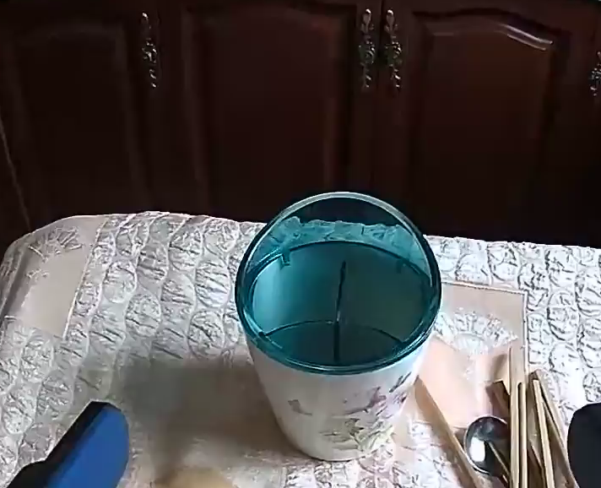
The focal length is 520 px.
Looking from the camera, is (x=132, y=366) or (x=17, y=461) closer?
(x=17, y=461)

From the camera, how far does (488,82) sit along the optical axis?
88.7 cm

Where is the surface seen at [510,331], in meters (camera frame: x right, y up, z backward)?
(0.178, -0.074, -0.412)

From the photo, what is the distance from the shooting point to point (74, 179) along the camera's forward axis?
3.526ft

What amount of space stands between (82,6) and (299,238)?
78.9 cm

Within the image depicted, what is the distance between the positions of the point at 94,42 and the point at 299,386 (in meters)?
0.87

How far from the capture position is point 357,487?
0.32 meters

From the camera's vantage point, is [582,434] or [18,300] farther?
[18,300]

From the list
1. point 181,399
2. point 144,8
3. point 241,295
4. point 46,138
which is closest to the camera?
point 241,295

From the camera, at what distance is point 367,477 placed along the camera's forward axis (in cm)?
32.6

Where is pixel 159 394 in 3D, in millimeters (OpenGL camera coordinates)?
(-110, -115, -379)

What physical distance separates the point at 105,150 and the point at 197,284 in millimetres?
707

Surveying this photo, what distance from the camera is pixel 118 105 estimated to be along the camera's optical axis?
0.97 metres

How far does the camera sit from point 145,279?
44.4cm

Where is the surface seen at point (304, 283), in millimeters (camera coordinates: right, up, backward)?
(2, -26, -347)

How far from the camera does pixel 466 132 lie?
37.41 inches

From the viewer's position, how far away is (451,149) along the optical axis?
0.97m

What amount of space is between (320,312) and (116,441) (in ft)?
0.79

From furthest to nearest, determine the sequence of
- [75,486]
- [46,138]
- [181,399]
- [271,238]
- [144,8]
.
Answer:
1. [46,138]
2. [144,8]
3. [181,399]
4. [271,238]
5. [75,486]

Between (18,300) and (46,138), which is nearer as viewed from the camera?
(18,300)

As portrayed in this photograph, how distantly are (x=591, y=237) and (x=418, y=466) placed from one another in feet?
3.12

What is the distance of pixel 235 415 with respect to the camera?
1.200ft

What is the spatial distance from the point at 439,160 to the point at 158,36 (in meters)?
0.59
